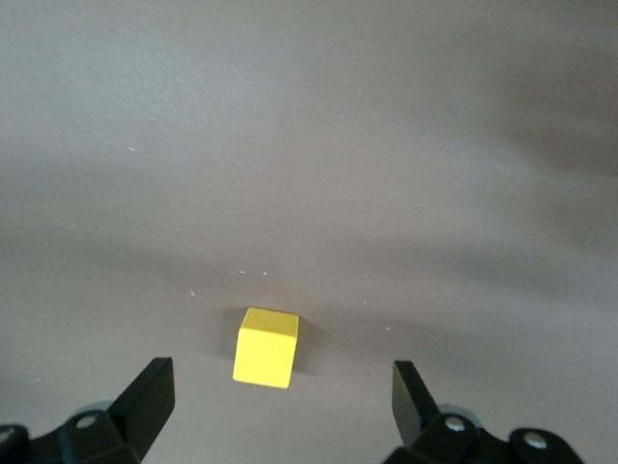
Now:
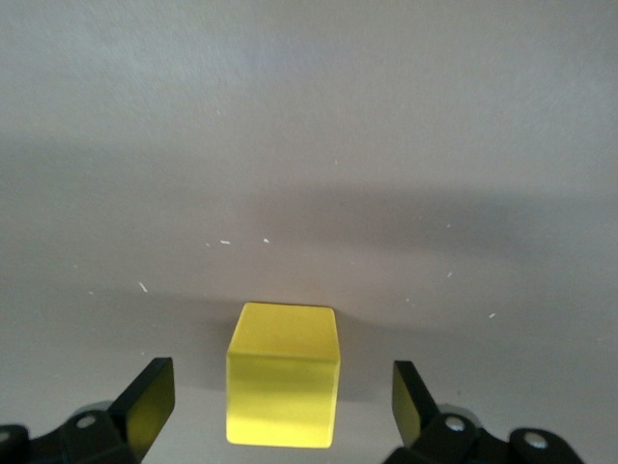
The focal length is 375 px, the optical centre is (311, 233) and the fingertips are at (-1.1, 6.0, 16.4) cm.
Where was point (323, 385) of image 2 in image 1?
[287, 352]
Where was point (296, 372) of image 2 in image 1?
[275, 344]
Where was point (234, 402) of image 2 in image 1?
[240, 356]
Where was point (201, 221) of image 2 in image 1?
[230, 259]
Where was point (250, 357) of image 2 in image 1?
[253, 332]
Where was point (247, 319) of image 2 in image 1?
[250, 315]
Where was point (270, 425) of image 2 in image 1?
[258, 370]
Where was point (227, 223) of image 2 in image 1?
[244, 262]
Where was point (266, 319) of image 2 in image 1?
[260, 316]
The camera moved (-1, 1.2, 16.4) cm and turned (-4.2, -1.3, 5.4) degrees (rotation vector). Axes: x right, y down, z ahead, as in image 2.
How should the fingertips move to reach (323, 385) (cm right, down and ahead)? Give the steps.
Match in image 1: (287, 352)
Lens distortion: small
With the camera's turn undone = (287, 352) rotated by (4.2, 1.3, -5.4) degrees = (306, 324)
Disparity in y = 324 - 385 = -61 px
Pixels from centre = 324 - 233 = 91 px
Depth = (focal length * move down - pixels from centre * move ahead) / disparity = (375 * 1.2 - 91 * 16.4) / (-61) = (450 - 1492.4) / (-61) = -1042.4 / (-61) = 17.1 cm
Right of the camera = (x - centre x) * depth / focal length = (323 - 311) * 17.1 / 375 = 0.5 cm
Down from the camera = (y - centre y) * depth / focal length = (385 - 233) * 17.1 / 375 = 6.9 cm
Offset = (right, down, depth) - fingertips = (0.5, 6.9, 17.1) - (-1.1, 6.0, 16.4) = (1.6, 0.9, 0.7) cm
If I closed now, would that point be between the fingertips? maybe
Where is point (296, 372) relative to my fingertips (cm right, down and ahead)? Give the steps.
Match in image 1: (275, 344)
Lens distortion: small
With the camera's turn undone = (275, 344) rotated by (4.2, 1.3, -5.4) degrees = (293, 317)
Disparity in y = 317 - 372 = -55 px
Pixels from centre = 317 - 233 = 84 px
Depth = (focal length * move down - pixels from centre * move ahead) / disparity = (375 * 1.2 - 84 * 16.4) / (-55) = (450 - 1377.6) / (-55) = -927.6 / (-55) = 16.9 cm
Right of the camera = (x - centre x) * depth / focal length = (296 - 311) * 16.9 / 375 = -0.7 cm
Down from the camera = (y - centre y) * depth / focal length = (372 - 233) * 16.9 / 375 = 6.3 cm
Offset = (right, down, depth) - fingertips = (-0.7, 6.3, 16.9) - (-1.1, 6.0, 16.4) = (0.4, 0.3, 0.5) cm
If I closed now, would that point be between the fingertips? yes
